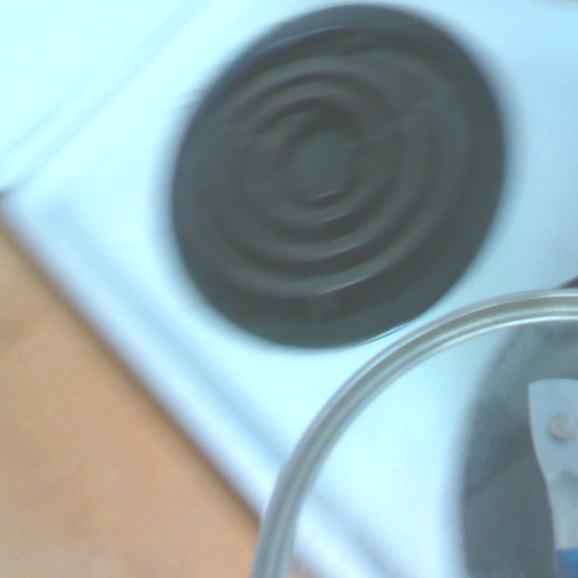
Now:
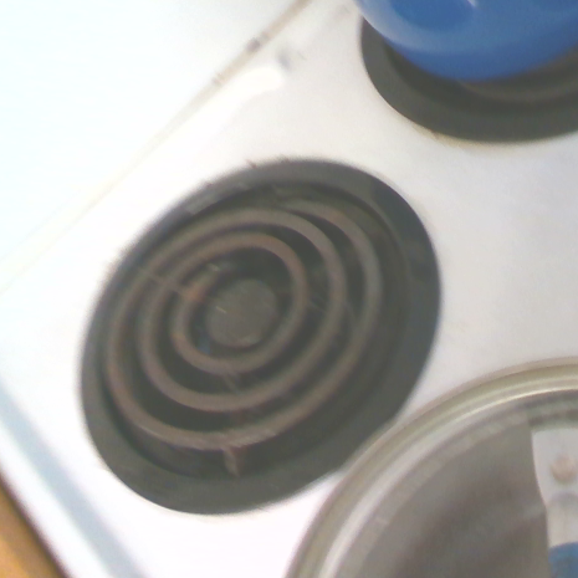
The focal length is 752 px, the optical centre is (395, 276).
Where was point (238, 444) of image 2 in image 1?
[323, 290]
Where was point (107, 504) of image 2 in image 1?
[201, 342]
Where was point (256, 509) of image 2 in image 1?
[344, 345]
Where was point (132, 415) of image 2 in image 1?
[217, 263]
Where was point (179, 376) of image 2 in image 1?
[257, 227]
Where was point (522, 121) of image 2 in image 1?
out of view
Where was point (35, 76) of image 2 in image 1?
out of view
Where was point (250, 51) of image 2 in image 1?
out of view
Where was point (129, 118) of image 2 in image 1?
out of view
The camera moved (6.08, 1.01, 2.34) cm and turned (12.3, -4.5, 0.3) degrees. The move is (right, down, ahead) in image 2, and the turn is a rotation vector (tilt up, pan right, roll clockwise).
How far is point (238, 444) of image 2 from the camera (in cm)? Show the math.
Same point in image 1: (323, 290)
Lens distortion: small
Without the rotation = (323, 290) rotated by (-12.3, 4.5, -0.3) degrees = (382, 455)
Parallax in x = 382 - 238 = 144 px
Pixels from centre = 382 - 395 = -13 px
Depth = (focal length * move right - pixels from centre * move ahead) / parallax = (752 * 6.08 - (-13) * 2.34) / 144 = (4572.16 - (-30.42)) / 144 = 4602.58 / 144 = 32.0 cm
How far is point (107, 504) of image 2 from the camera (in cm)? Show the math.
Same point in image 1: (201, 342)
Lens distortion: small
Without the rotation = (201, 342) rotated by (-12.3, 4.5, -0.3) degrees = (257, 509)
Parallax in x = 257 - 107 = 150 px
Pixels from centre = 257 - 395 = -138 px
Depth = (focal length * move right - pixels from centre * move ahead) / parallax = (752 * 6.08 - (-138) * 2.34) / 150 = (4572.16 - (-322.92)) / 150 = 4895.08 / 150 = 32.6 cm
